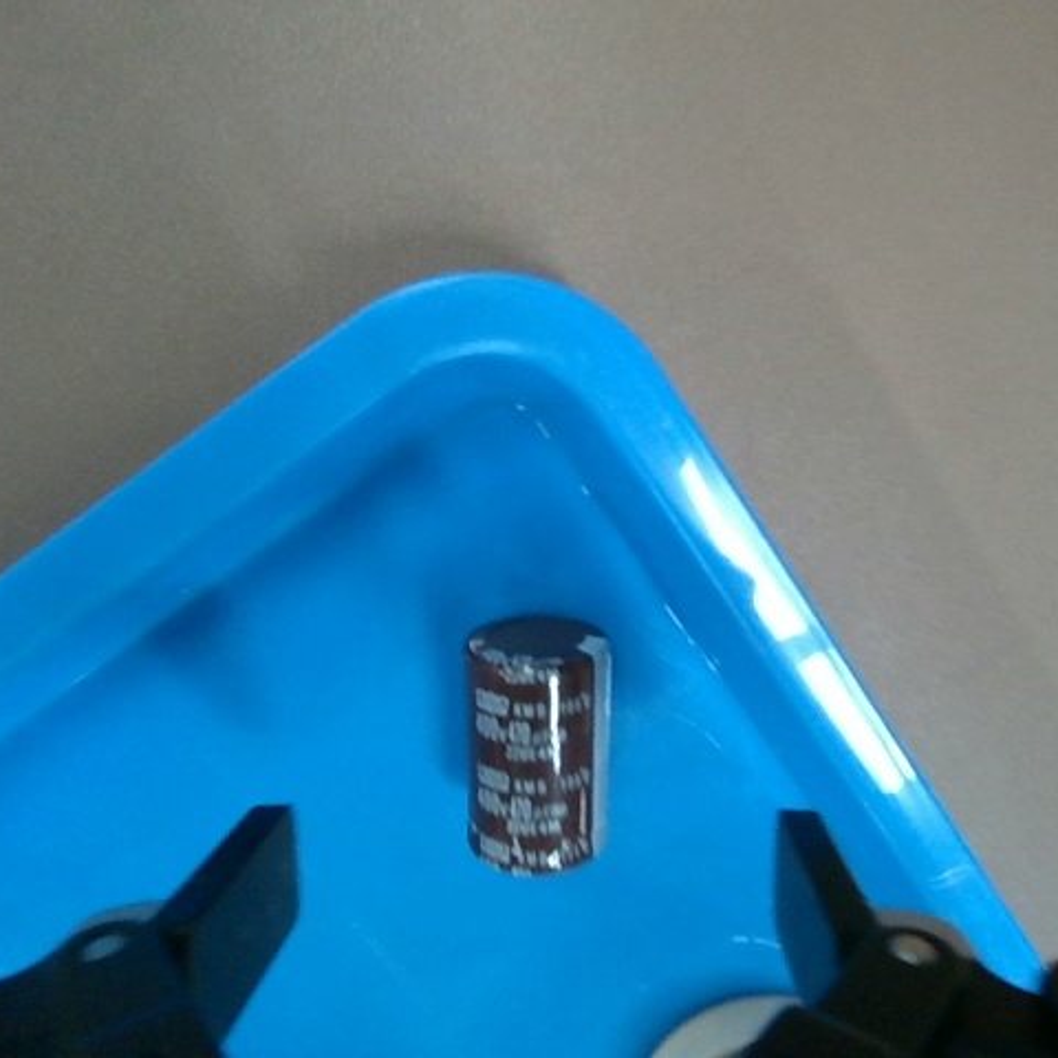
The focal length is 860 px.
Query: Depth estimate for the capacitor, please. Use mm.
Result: 166 mm.
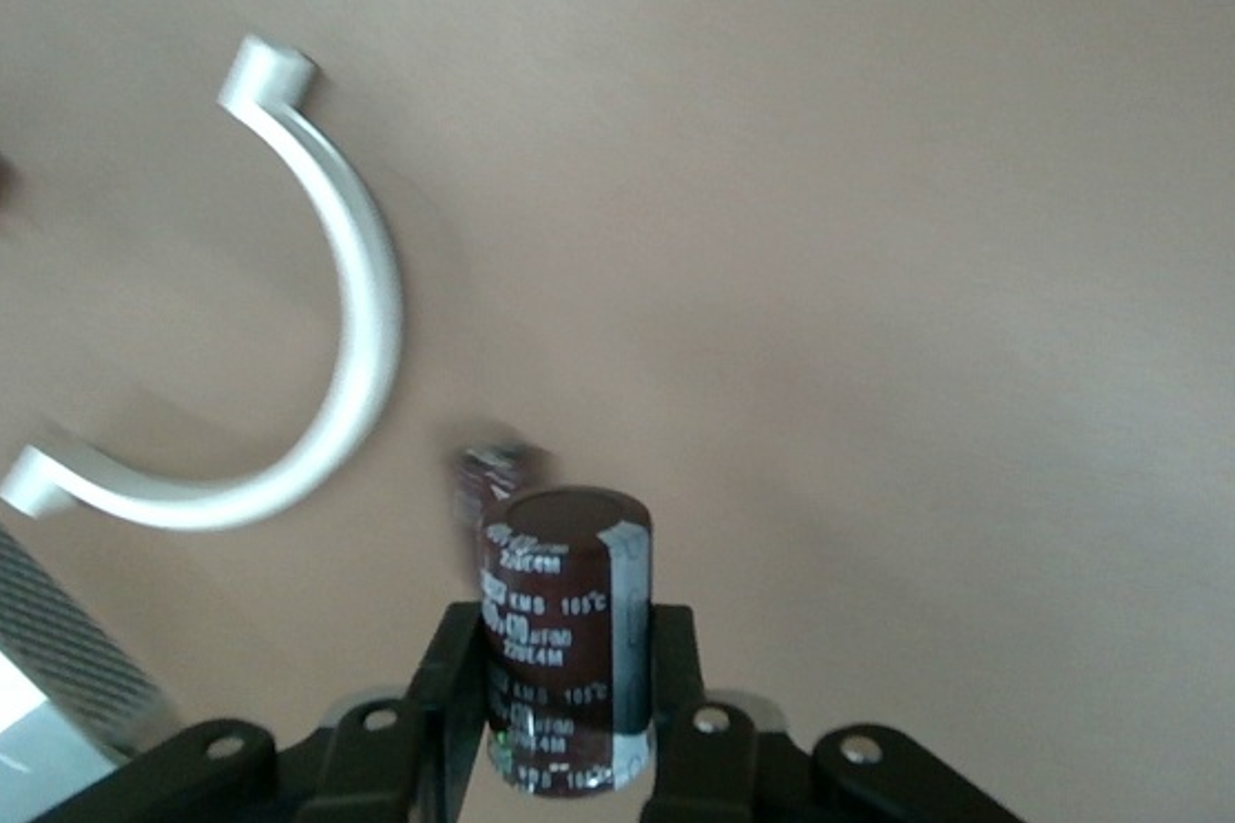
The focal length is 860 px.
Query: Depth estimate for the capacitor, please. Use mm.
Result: 140 mm.
